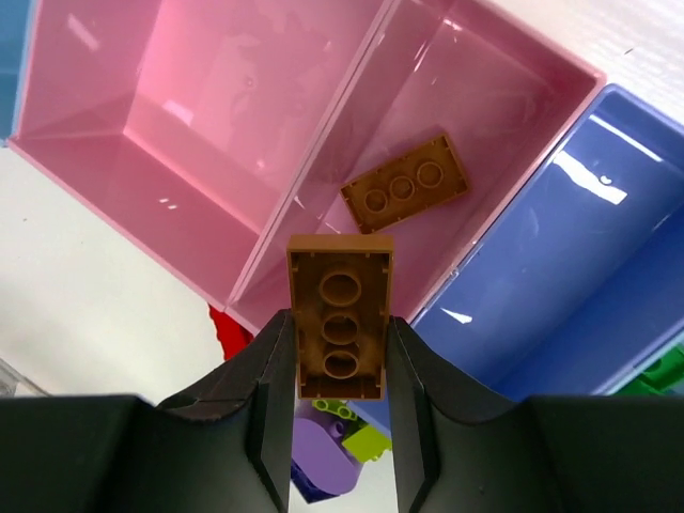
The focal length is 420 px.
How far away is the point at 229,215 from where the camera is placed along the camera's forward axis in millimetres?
271

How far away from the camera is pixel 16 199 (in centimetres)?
33.9

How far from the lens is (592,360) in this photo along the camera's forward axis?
178mm

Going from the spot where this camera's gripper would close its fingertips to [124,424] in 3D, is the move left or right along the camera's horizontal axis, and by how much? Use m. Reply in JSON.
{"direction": "left", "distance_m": 0.017}

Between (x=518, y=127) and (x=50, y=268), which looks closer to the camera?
(x=518, y=127)

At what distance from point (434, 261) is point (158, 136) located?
0.195m

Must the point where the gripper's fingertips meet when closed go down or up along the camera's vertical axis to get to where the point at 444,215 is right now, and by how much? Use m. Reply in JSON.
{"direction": "up", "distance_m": 0.046}

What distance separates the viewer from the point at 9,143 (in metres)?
0.220

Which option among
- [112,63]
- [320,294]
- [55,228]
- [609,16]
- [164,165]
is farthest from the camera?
[55,228]

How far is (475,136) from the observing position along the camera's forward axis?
0.211 metres

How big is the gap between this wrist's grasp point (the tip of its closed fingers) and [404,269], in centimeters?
10.1

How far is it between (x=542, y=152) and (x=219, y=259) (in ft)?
0.550

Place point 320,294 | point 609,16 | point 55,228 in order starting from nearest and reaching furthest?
point 320,294
point 609,16
point 55,228

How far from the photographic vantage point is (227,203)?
0.272 metres

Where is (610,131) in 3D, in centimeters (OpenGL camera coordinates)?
(12.0, 6.0, -19.2)

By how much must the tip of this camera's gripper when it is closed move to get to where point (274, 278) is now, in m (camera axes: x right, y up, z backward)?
(-0.039, 0.012, -0.086)

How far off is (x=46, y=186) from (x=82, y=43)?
0.498ft

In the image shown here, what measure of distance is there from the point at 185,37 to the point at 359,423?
25.9 cm

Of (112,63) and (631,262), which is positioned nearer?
(631,262)

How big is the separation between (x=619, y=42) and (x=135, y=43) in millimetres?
256

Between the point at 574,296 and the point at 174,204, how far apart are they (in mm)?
231

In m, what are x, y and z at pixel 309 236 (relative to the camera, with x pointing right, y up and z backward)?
(-0.013, 0.008, -0.133)

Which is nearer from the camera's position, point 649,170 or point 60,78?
point 649,170

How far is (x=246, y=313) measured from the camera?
20.7 cm

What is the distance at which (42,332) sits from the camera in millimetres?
382

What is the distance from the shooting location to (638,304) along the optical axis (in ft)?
0.572

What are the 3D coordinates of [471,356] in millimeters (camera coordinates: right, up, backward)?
(73, -56, -250)
